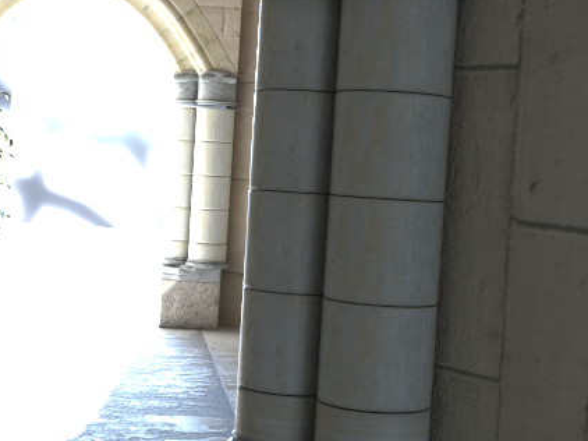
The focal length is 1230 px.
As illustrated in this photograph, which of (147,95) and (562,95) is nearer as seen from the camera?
(562,95)

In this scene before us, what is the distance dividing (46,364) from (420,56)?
441cm

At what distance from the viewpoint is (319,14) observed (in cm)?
279

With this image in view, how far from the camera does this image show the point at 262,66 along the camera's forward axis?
2.86m

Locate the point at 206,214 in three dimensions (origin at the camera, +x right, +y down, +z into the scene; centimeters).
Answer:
(-59, -4, 842)

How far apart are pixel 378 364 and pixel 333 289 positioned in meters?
0.19

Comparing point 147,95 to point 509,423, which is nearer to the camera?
point 509,423

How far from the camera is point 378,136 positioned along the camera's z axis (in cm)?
267

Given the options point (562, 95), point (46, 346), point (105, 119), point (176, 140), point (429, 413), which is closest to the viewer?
point (562, 95)

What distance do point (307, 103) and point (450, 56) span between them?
34 centimetres

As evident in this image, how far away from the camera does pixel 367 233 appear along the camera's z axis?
268 centimetres

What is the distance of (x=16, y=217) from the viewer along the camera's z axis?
33.2 ft

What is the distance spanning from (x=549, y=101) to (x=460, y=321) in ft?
1.77

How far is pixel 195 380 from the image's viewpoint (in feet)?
21.1

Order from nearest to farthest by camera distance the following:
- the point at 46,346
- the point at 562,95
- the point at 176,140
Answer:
the point at 562,95 → the point at 46,346 → the point at 176,140

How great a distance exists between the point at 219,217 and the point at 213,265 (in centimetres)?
34

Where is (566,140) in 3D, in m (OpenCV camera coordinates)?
(0.56, -0.17, 2.54)

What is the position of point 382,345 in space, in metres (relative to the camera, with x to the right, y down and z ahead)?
(0.19, 0.27, 2.68)

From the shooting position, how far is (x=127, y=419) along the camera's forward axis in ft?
17.5

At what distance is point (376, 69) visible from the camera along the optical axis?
2.67m

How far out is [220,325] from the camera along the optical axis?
28.7ft

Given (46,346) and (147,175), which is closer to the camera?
(46,346)

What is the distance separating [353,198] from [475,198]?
28 cm
